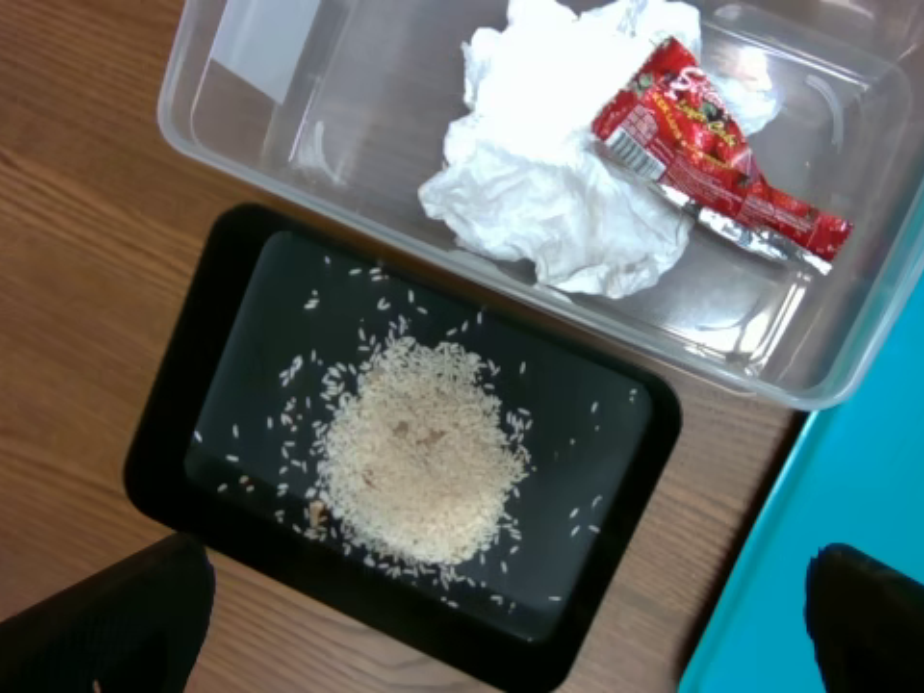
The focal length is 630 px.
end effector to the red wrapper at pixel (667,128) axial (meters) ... 0.26
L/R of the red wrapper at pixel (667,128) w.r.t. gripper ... right
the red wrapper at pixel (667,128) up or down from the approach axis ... up
